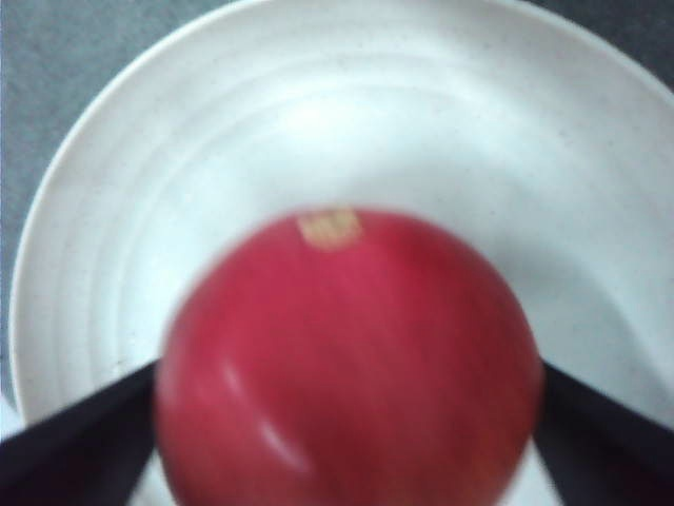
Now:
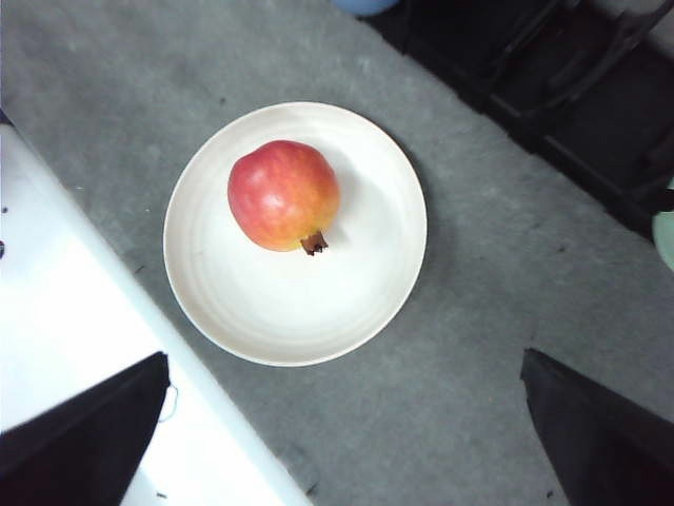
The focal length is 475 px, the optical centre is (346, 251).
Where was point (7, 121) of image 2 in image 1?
out of view
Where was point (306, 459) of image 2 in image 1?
out of view
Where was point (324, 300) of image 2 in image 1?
out of view
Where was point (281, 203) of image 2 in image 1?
out of view
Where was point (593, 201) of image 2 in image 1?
out of view
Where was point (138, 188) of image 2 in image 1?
out of view
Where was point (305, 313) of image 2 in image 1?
out of view
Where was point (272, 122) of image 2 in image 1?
[311, 34]
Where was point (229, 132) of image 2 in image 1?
[173, 59]
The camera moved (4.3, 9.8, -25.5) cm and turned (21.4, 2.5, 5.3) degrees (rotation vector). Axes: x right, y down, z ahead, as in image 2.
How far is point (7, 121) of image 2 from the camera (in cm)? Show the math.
In image 1: out of view, so can't triangulate
Depth ≈ 44.9 cm
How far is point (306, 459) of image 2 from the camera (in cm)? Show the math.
In image 1: out of view, so can't triangulate
Depth ≈ 34.6 cm
